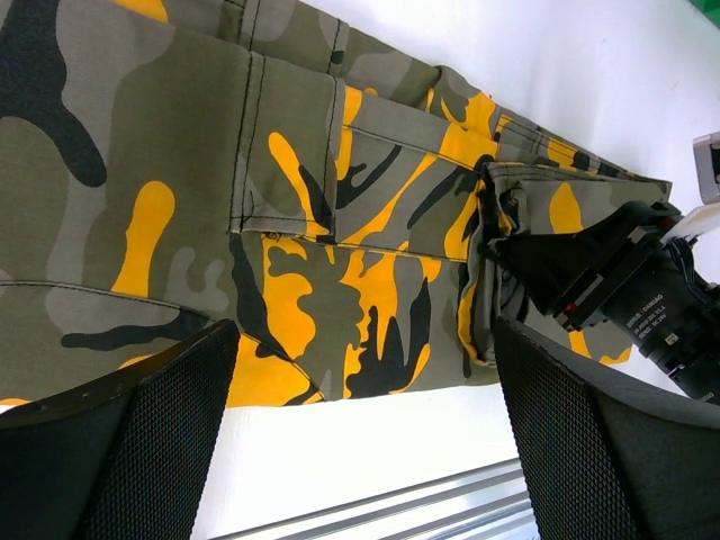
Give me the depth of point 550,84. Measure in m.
0.391
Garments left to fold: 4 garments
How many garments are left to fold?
There are 4 garments left to fold.
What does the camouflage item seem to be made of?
It seems to be made of woven fabric.
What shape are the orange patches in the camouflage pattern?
Irregular, rounded blobs
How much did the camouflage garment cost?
Can't tell from the photo
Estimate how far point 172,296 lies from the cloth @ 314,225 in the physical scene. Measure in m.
0.088
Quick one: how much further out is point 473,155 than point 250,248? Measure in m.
0.083
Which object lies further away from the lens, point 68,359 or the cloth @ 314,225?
cloth @ 314,225
